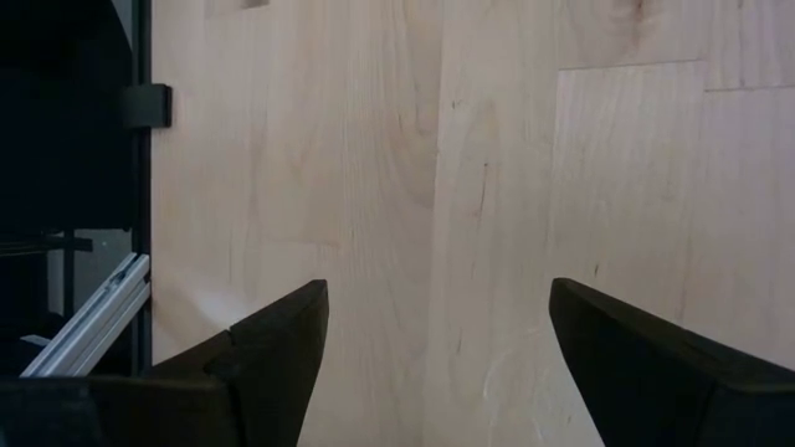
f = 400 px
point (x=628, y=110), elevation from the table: 0.0 in
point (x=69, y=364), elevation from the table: 1.7 in
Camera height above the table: 6.6 in
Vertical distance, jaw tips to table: 2.5 in
